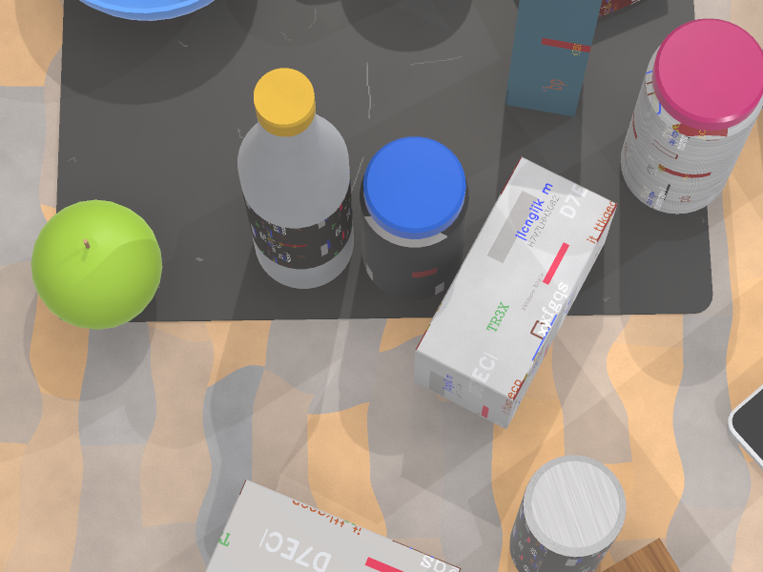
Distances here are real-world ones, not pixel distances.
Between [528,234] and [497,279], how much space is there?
0.105ft

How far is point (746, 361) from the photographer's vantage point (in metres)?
1.171

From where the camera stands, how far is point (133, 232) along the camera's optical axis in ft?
3.710

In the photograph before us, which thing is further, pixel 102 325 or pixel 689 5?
pixel 689 5

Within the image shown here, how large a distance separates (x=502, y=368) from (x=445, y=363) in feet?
0.103

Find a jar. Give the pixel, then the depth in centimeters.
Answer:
(692,115), 105.4 centimeters

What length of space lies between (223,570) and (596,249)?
28.3cm

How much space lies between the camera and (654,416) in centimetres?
116.2

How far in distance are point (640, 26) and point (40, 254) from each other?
15.68 inches

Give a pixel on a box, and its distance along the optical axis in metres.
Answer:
(512,292), 1.105 metres

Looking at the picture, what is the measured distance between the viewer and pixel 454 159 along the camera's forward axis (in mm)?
1071

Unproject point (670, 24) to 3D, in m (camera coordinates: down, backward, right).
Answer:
(-0.164, -1.232, 0.181)

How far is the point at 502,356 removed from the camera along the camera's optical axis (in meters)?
1.095

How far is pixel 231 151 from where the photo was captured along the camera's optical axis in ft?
3.968

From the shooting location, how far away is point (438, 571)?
1.065 metres

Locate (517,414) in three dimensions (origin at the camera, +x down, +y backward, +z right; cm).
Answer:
(7.6, -116.3, 8.0)

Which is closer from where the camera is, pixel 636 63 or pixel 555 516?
pixel 555 516

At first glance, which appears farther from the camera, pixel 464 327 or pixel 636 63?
pixel 636 63

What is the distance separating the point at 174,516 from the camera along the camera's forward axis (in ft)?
3.761
